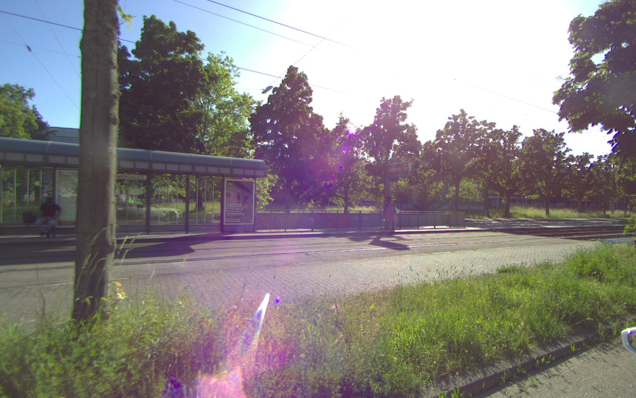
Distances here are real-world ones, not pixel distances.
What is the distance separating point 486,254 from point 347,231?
6847 mm

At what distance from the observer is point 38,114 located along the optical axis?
30.2 meters

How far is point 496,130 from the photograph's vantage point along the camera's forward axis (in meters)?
47.7

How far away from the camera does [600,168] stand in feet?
223

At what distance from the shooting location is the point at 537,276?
5471mm

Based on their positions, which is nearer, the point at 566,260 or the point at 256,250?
the point at 566,260

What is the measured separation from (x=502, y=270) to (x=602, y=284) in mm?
2028

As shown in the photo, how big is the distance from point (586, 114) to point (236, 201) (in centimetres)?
1210

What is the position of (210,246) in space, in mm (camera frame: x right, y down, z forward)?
(-3202, 1356, 9765)

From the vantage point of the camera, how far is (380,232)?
1521 centimetres

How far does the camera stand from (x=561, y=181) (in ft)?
162

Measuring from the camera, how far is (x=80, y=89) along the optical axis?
92.7 inches

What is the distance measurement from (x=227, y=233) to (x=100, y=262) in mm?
5263

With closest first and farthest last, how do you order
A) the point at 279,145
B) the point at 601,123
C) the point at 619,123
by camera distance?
the point at 619,123
the point at 601,123
the point at 279,145

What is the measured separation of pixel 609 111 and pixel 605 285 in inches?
182

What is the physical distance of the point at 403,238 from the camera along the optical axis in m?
13.1

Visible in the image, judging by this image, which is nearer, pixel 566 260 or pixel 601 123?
pixel 566 260

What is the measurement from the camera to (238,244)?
33.9ft

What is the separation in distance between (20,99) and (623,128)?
1567 inches

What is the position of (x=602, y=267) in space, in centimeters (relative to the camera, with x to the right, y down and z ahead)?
(544, 125, 622)

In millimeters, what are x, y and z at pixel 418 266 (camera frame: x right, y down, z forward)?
(2118, 1365, 6899)

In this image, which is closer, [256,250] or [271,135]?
[256,250]

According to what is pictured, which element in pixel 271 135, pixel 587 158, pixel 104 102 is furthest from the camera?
pixel 587 158
